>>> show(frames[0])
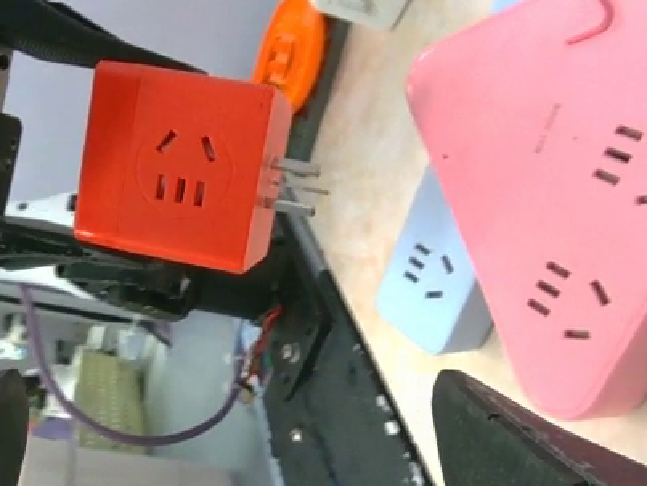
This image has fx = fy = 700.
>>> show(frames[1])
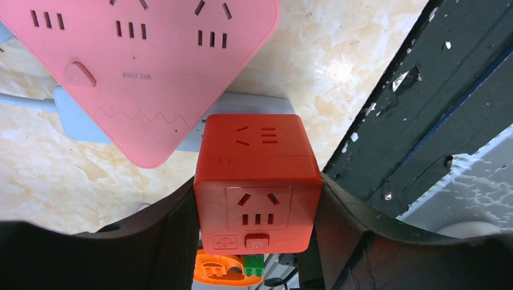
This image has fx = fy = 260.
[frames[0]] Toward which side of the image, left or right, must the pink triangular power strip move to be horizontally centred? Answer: left
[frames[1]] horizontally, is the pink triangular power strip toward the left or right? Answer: left
